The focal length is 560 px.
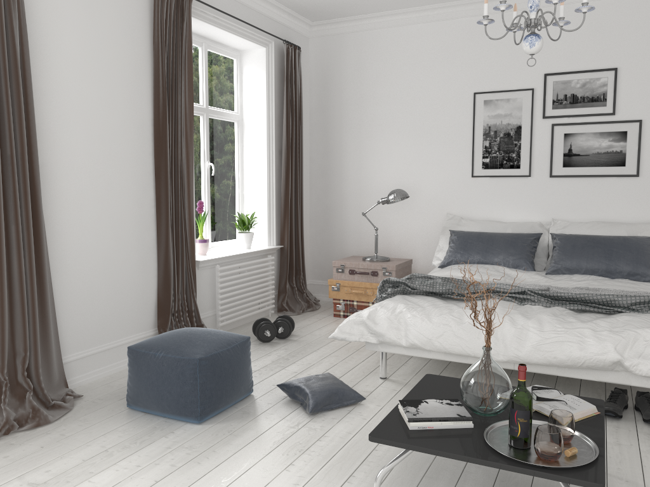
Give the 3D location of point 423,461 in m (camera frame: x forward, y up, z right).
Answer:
(2.59, -1.01, 0.45)

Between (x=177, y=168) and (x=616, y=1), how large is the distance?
13.0 feet

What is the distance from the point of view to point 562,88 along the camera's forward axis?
5081 millimetres

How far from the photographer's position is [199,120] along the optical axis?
16.8 feet

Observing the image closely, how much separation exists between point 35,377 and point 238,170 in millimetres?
3045

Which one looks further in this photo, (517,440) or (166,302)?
(166,302)

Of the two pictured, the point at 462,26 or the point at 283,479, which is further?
the point at 462,26

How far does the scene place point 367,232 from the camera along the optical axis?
19.8 feet

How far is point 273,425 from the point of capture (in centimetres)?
299

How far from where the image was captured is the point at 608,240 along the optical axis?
458 cm

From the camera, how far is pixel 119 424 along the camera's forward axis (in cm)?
300

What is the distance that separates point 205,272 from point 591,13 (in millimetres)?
4037

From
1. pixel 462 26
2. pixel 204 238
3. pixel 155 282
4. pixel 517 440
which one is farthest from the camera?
pixel 462 26

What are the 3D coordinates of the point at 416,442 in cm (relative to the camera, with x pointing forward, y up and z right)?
(208, -74, 34)

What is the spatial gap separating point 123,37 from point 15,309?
6.33ft

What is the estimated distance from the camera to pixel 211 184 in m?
5.29

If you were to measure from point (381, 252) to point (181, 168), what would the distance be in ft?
8.17

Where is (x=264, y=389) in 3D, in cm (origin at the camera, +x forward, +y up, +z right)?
(352, -91, -38)

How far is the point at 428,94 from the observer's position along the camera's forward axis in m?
5.62

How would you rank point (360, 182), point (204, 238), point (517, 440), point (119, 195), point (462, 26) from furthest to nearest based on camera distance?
point (360, 182) > point (462, 26) > point (204, 238) > point (119, 195) > point (517, 440)

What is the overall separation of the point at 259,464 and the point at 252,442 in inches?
9.2

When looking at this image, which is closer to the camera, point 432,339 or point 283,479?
point 283,479

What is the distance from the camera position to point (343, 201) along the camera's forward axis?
20.1ft
